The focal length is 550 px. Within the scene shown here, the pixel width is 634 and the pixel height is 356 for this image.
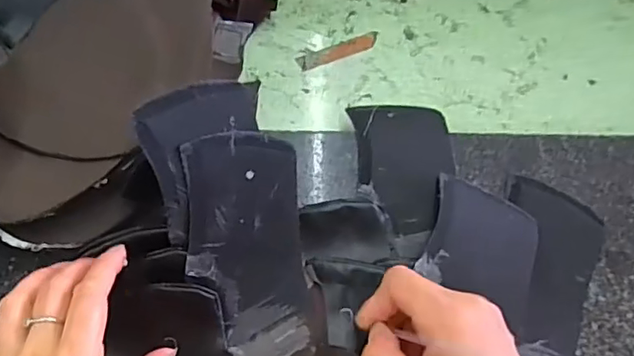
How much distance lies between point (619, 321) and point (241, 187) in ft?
0.90

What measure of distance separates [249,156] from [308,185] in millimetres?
85

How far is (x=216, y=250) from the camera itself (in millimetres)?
333

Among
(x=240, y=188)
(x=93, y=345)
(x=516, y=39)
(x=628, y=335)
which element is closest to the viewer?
(x=93, y=345)

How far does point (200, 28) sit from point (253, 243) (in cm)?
14.3

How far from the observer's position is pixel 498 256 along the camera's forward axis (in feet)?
1.25

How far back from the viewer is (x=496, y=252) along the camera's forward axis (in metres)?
0.38

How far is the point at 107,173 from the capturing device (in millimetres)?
318

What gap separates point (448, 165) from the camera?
419 millimetres

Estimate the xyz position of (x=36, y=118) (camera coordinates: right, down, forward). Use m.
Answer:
(-0.177, -0.038, 0.330)

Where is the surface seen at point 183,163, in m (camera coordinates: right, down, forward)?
(-0.078, -0.008, 0.310)

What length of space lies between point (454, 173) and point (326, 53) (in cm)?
15.6

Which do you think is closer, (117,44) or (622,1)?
(117,44)

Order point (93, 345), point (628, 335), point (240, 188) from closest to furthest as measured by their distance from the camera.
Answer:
1. point (93, 345)
2. point (240, 188)
3. point (628, 335)

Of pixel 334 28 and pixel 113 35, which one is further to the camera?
pixel 334 28

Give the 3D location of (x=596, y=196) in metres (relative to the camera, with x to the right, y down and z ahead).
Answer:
(0.203, 0.014, 0.427)

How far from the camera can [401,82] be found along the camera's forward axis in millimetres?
483

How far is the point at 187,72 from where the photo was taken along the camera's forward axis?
0.34 m

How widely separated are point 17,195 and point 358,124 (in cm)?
24.6

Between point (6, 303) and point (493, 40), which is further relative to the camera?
point (493, 40)

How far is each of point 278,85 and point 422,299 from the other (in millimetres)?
242

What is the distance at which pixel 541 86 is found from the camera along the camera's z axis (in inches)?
19.48

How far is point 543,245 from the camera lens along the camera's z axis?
39.9cm
